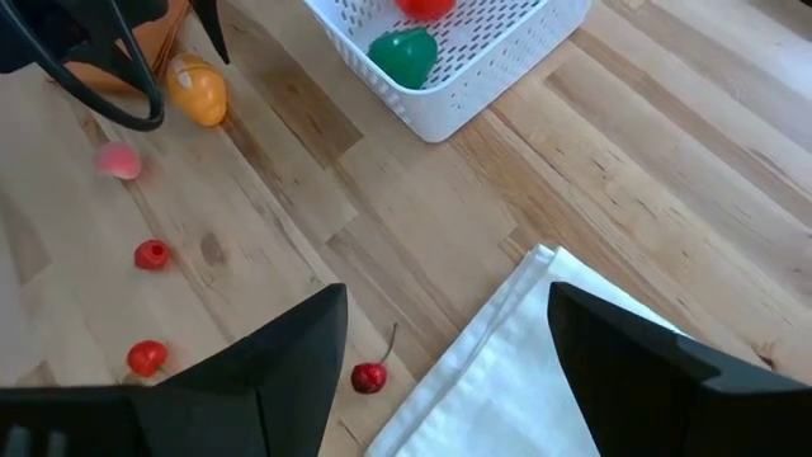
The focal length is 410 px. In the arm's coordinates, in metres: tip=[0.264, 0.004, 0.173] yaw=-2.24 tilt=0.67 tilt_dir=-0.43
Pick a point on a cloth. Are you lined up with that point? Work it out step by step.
Cloth: at (489, 406)
Spot straight below the gripper: (477, 332)
Error right in the picture ≈ 0.005 m
Error up in the picture ≈ -0.045 m
Picture right, in the arm's axes = (cos(yaw), sin(yaw)) = (cos(-2.24), sin(-2.24)) = (-0.620, -0.784)
Picture up, in the arm's axes = (-sin(yaw), cos(yaw)) = (0.784, -0.620)
Move = error right · picture right + error up · picture up = 0.005 · (-0.620, -0.784) + (-0.045) · (0.784, -0.620) = (-0.038, 0.024) m
Target = tip + move = (0.264, 0.004) + (-0.038, 0.024) = (0.226, 0.028) m
Distance to move = √((-0.038)² + 0.024²) = 0.045 m
Lined up (within 0.02 m)? 0.045 ≥ 0.02, so no
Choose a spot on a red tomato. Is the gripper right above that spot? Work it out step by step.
Red tomato: at (147, 354)
Spot straight below the gripper: (477, 332)
Error right in the picture ≈ -0.235 m
Error up in the picture ≈ -0.016 m
Picture right, in the arm's axes = (cos(yaw), sin(yaw)) = (cos(-2.24), sin(-2.24)) = (-0.620, -0.784)
Picture up, in the arm's axes = (-sin(yaw), cos(yaw)) = (0.784, -0.620)
Move = error right · picture right + error up · picture up = -0.235 · (-0.620, -0.784) + (-0.016) · (0.784, -0.620) = (0.133, 0.194) m
Target = tip + move = (0.264, 0.004) + (0.133, 0.194) = (0.397, 0.198) m
Distance to move = √(0.133² + 0.194²) = 0.235 m
Lined up (within 0.02 m)? 0.235 ≥ 0.02, so no
